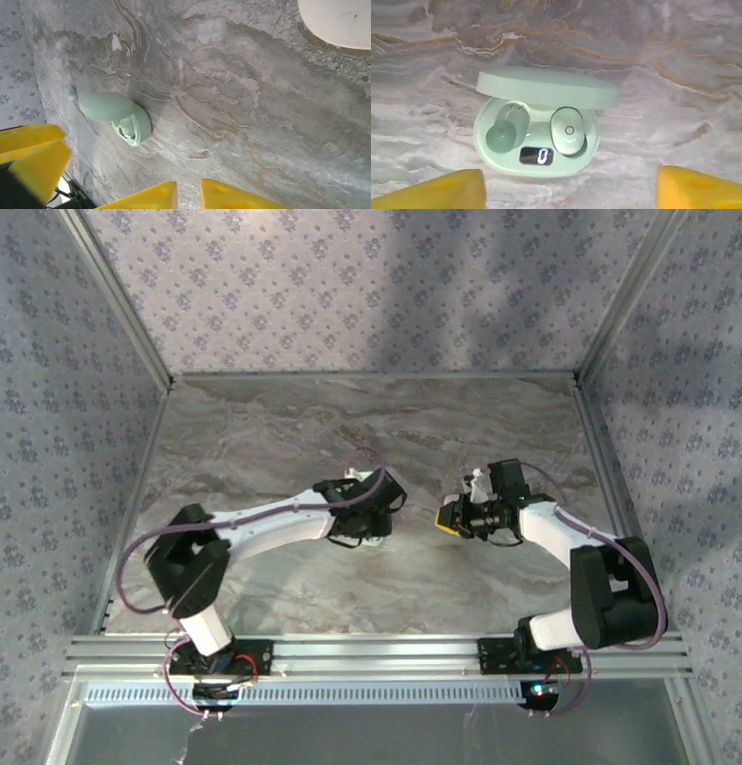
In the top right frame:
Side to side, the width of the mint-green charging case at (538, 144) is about 5.7 cm.
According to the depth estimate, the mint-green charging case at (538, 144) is 15.8 cm from the camera.
